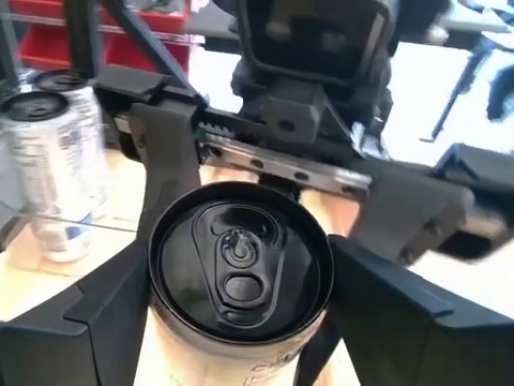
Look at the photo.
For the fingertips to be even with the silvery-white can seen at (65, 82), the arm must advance 23.6 centimeters.
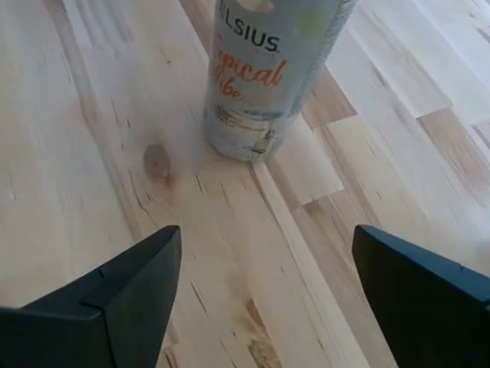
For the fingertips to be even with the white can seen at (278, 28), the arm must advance 4.8 centimeters.
